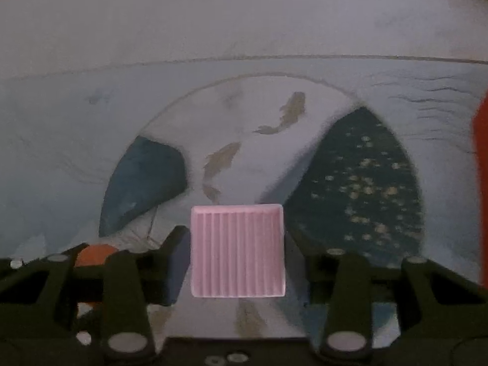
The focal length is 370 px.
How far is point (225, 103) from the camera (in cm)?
31.6
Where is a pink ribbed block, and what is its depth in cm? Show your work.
Position in the image: (236, 243)
Edges: (236, 205), (238, 296)
Span in pixels = √((238 - 236)² + (296 - 205)²) = 91 px
True span ≈ 3.7 cm
Depth = focal length · true span / span in pixels = 370 · 3.7 / 91 = 15.0 cm
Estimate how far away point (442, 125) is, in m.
0.265
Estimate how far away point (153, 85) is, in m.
0.345
